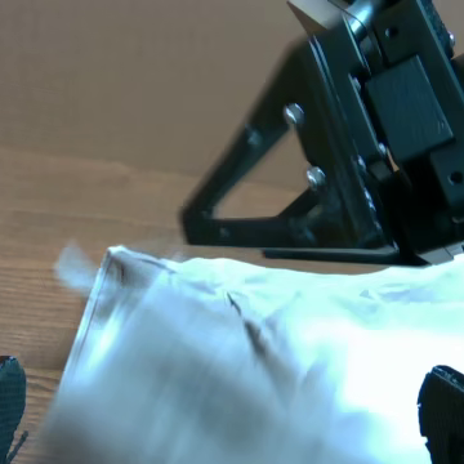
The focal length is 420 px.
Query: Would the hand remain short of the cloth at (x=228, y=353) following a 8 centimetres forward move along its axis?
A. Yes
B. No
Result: A. Yes
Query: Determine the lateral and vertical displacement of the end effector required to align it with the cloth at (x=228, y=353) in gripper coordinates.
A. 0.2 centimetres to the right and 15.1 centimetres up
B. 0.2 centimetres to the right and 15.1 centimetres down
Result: B. 0.2 centimetres to the right and 15.1 centimetres down
